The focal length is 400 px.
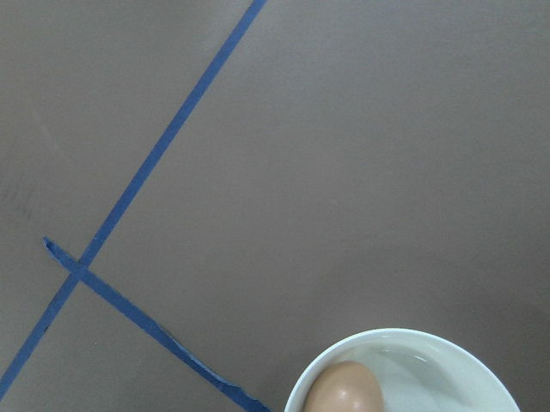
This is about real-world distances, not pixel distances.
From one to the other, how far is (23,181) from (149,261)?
0.134m

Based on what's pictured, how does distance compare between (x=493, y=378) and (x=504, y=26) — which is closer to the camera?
(x=493, y=378)

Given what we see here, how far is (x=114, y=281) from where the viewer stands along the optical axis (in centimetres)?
29.3

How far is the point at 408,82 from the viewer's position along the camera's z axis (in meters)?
0.282

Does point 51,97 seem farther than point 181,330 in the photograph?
Yes

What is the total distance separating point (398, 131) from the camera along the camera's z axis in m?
0.276

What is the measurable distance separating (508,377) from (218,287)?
18.7 cm

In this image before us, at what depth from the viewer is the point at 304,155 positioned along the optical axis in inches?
11.25

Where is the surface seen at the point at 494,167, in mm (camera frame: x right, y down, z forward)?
(143, -26, 260)

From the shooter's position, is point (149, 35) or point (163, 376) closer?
point (163, 376)

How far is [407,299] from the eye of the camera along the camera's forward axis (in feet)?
0.831

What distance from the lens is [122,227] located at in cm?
30.1

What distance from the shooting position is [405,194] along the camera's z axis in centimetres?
26.7

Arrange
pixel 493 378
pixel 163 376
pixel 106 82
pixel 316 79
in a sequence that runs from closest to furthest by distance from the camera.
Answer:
pixel 493 378 → pixel 163 376 → pixel 316 79 → pixel 106 82

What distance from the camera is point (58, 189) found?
1.042 feet

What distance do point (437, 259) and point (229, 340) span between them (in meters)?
0.147

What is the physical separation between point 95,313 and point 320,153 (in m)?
0.200

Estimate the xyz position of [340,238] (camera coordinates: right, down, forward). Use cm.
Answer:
(4.4, 2.0, 26.9)

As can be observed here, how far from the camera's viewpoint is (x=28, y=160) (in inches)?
12.93

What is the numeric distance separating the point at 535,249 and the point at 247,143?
0.201 m

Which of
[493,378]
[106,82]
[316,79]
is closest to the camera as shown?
[493,378]

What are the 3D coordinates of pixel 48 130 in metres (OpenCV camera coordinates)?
(-0.188, -0.064, 0.331)

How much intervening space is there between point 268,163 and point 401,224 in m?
0.102
